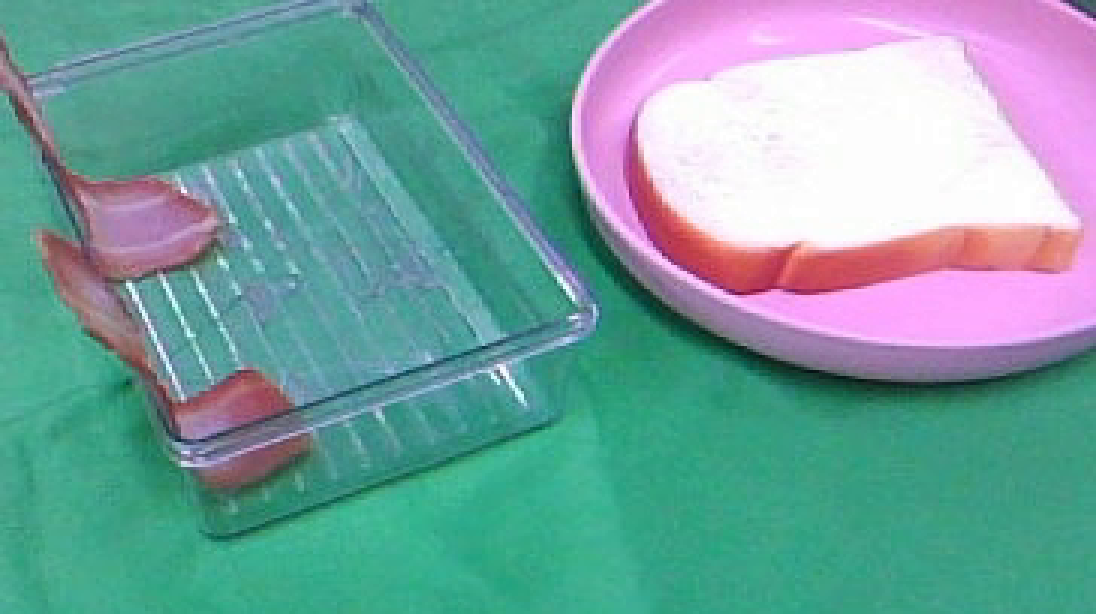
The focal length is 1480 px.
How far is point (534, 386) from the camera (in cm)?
45.0
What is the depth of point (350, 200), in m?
0.544
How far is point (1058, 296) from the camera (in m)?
0.491
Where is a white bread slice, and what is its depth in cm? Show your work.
Location: (853, 167)
Edge pixels: (630, 185), (1029, 150)
Size in pixels = √((1029 - 630)² + (185 - 150)²) = 401 px
True size ≈ 13.3 cm
Distance = focal length × true size / size in pixels = 1480 × 13.3 / 401 = 49.1 cm
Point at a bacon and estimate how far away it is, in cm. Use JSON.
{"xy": [143, 227], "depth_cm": 53.3}
